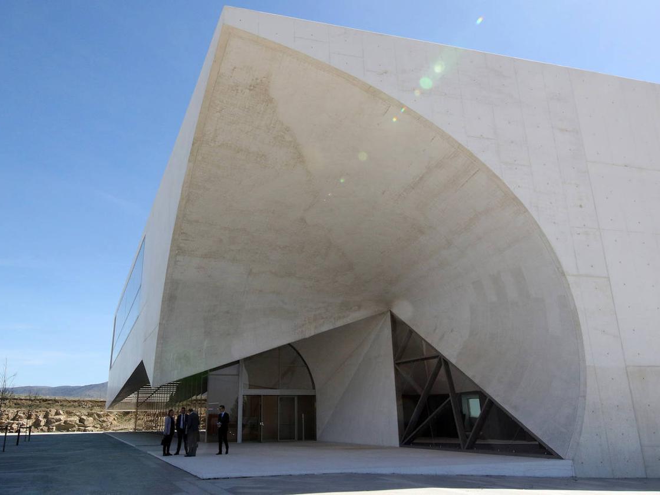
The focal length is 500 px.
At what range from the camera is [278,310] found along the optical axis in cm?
1625

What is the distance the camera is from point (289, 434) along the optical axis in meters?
20.1

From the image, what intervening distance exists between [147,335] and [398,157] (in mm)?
11538

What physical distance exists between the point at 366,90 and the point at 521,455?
327 inches

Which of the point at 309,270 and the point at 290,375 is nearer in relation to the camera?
the point at 309,270

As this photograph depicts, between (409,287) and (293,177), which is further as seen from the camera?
(409,287)

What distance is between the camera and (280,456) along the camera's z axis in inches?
470

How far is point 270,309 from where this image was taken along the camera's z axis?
53.1 feet

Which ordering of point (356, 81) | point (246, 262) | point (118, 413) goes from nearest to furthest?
1. point (356, 81)
2. point (246, 262)
3. point (118, 413)

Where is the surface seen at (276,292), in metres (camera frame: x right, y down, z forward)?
(-1.72, 1.44, 15.88)

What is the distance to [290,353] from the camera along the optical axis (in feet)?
68.2

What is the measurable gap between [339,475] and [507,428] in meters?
5.61

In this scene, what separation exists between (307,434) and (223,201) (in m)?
11.7

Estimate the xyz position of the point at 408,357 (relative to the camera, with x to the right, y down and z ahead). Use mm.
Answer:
(2468, 3447, 15617)

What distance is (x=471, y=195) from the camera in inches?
420

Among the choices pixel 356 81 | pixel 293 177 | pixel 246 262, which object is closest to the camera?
pixel 356 81

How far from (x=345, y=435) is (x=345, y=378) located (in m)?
2.01

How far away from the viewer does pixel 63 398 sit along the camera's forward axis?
213 ft

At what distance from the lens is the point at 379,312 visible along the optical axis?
1667 cm

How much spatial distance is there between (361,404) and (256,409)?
471 cm

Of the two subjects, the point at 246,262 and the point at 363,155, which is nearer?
the point at 363,155

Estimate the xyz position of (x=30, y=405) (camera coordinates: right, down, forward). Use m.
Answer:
(-29.59, 15.59, 49.25)

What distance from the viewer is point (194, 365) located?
15625mm
